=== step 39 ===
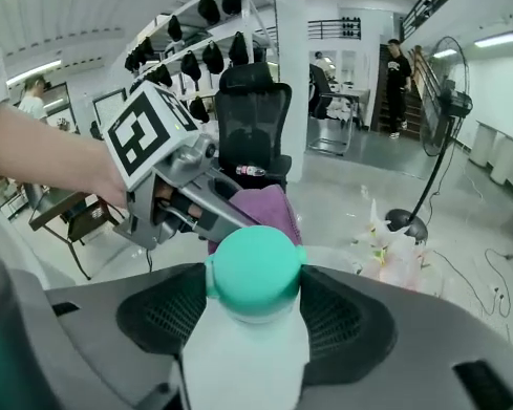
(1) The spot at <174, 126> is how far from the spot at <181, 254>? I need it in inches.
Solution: 49.8
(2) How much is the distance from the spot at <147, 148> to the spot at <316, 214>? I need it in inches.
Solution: 57.6
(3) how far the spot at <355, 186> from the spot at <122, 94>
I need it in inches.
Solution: 105.8
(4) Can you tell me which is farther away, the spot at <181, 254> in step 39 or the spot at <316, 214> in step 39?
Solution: spot at <316, 214> in step 39
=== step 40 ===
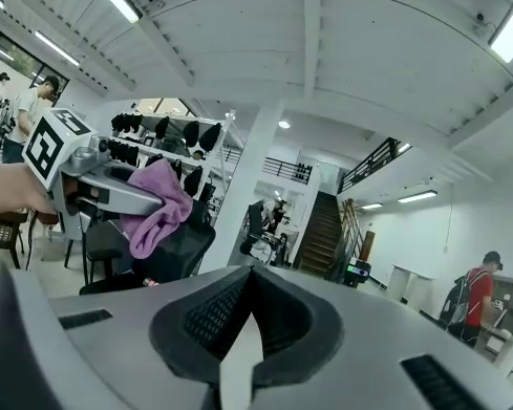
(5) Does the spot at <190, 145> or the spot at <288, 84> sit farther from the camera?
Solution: spot at <288, 84>
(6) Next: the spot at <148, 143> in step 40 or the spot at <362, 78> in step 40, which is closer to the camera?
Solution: spot at <362, 78> in step 40
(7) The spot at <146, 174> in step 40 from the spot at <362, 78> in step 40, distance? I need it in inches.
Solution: 82.7
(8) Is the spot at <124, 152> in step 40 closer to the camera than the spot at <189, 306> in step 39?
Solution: Nope
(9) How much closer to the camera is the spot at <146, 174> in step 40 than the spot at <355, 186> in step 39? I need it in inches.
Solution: 57.2
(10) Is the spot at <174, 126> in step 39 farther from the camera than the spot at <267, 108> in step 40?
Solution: Nope
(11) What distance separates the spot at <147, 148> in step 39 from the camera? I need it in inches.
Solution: 4.0
